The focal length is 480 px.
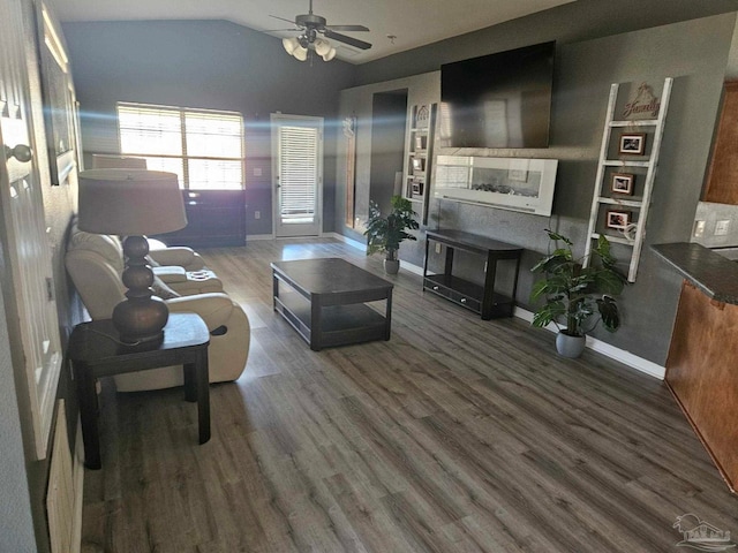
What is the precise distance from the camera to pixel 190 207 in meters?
7.22

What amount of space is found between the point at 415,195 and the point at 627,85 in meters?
2.86

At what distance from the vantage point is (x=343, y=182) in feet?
26.7

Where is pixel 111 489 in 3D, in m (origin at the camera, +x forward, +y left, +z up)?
(2.13, 1.14, -0.94)

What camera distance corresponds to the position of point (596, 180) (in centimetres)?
376

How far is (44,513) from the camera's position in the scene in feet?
4.01

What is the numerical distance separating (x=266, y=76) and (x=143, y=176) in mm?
5973

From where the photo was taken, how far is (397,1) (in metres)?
4.86

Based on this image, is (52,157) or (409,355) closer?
(52,157)

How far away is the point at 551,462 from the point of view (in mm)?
2475

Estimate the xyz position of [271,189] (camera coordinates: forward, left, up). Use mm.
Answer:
(8016, 1624, 1451)

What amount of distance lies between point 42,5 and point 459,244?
361 centimetres

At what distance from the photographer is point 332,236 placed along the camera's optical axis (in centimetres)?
857

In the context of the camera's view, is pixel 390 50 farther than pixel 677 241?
Yes

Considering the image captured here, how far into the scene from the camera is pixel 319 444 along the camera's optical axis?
2539 mm

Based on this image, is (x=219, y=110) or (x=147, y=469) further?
(x=219, y=110)

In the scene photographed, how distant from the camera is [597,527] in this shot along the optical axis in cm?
205

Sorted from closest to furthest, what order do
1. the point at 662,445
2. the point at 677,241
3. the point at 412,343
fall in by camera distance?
the point at 662,445
the point at 677,241
the point at 412,343

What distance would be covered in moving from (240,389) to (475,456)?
150 cm

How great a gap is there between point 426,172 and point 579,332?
276 centimetres

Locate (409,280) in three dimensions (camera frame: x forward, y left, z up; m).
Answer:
(5.92, -0.50, -0.05)

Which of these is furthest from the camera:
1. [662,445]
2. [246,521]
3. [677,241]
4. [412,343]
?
[412,343]

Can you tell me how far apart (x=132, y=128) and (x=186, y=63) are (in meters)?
1.21
